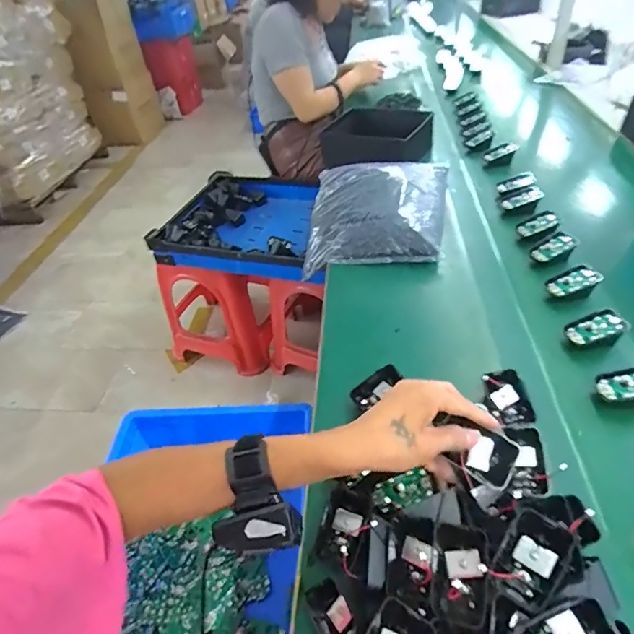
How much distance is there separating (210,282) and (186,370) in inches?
17.06

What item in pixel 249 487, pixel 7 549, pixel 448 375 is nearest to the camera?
pixel 7 549

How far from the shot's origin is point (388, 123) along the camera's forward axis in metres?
1.156

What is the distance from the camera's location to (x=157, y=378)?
64.20 inches

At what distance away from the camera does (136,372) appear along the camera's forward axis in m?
1.631

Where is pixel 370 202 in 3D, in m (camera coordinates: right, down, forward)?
(0.103, -0.218, 0.841)

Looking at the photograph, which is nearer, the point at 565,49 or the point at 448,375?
the point at 448,375

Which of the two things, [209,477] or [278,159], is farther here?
[278,159]

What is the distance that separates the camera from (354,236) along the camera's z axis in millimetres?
815

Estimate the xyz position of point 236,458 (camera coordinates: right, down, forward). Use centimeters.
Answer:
(-6.6, 11.6, 36.2)

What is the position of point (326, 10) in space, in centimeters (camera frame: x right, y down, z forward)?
(2.8, -96.2, 138.2)

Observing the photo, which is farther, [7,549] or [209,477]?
[209,477]

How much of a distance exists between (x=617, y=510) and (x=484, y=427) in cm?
19.1

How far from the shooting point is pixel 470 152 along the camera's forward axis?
1.118 metres

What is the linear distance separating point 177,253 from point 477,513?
1077 mm

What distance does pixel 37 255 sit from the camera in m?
2.514

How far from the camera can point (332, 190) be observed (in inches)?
36.63

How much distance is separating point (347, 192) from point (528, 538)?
69.4 centimetres

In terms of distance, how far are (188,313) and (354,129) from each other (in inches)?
40.47

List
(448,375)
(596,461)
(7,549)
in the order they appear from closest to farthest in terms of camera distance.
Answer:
(7,549) < (596,461) < (448,375)

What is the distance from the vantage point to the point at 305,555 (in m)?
0.442

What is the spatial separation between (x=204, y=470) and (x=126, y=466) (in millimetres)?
66

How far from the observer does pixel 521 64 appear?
5.944ft
